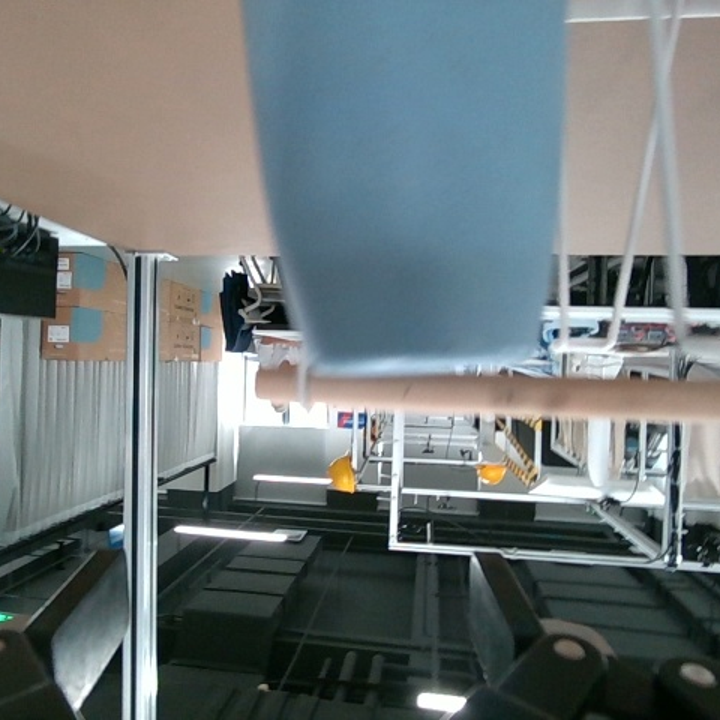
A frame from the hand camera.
The TCP must translate sideways to align with the light-blue cup @ (x=410, y=116), by three centimetres right.
In the gripper frame, the vertical correction needed to align with the light-blue cup @ (x=410, y=116) is twelve centimetres up.
